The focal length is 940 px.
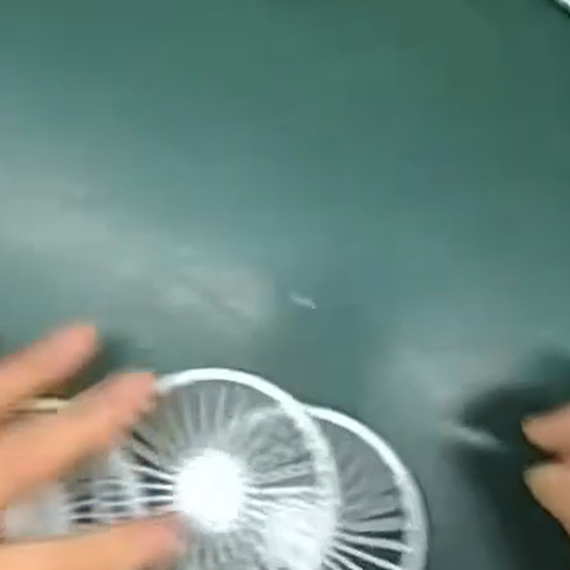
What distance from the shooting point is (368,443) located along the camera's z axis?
0.357 meters

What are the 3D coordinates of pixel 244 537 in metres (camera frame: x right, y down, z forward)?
(-0.015, 0.091, 0.345)

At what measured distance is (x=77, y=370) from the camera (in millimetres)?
330

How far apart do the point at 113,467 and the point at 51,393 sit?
43 mm

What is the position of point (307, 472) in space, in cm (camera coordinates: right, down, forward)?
(0.7, 6.7, 34.6)

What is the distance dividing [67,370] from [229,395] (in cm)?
6.2

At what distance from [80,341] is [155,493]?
2.52 inches

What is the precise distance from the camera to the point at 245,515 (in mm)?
347

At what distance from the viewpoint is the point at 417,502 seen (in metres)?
0.358

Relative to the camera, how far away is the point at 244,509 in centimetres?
34.7

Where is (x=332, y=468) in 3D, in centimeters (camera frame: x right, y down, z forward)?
(1.6, 6.6, 34.7)

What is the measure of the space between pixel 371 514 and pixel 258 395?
0.059 metres

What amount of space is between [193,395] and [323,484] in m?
0.057

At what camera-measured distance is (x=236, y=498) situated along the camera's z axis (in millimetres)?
348

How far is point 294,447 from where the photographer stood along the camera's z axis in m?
0.348

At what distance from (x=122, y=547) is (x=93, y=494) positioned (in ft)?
0.165

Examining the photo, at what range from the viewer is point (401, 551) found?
0.354 meters

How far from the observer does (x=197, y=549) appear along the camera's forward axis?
1.134 feet
